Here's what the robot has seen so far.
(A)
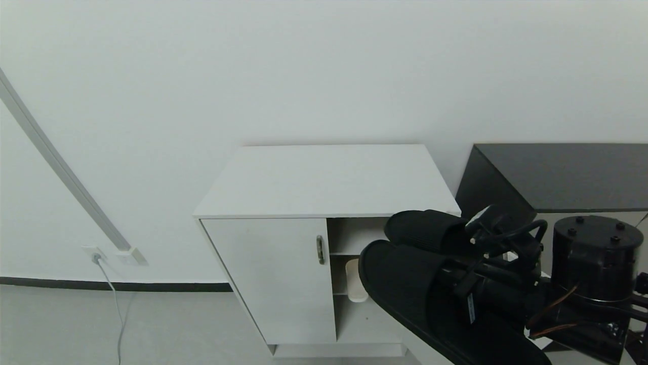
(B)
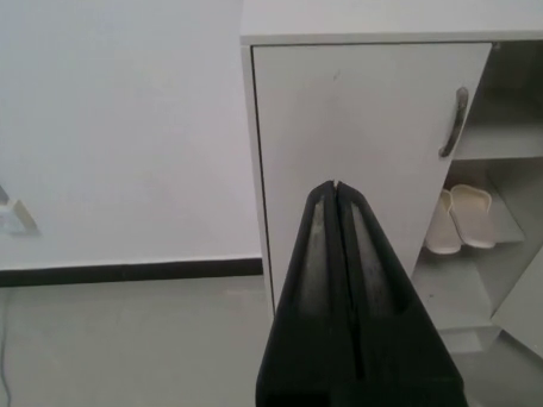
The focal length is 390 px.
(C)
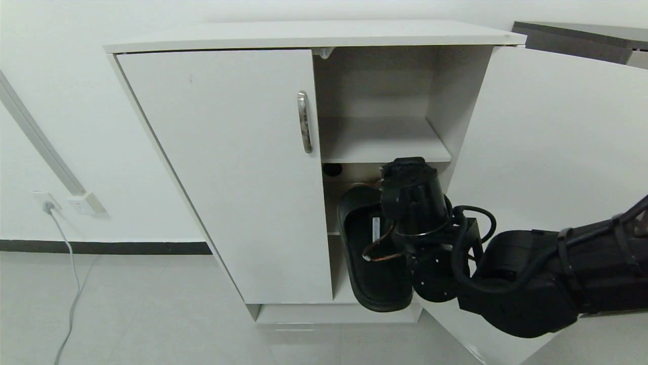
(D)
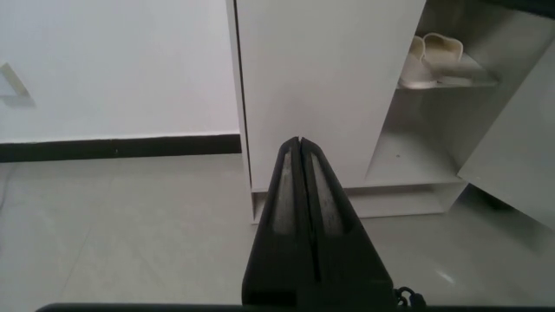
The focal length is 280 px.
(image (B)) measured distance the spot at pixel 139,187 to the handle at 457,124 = 62.1 centimetres
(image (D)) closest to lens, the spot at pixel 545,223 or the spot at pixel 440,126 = The spot at pixel 545,223
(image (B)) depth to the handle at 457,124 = 40.5 centimetres
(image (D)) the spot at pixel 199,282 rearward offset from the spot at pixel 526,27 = 13.5 centimetres
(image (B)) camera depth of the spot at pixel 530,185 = 65.1 centimetres
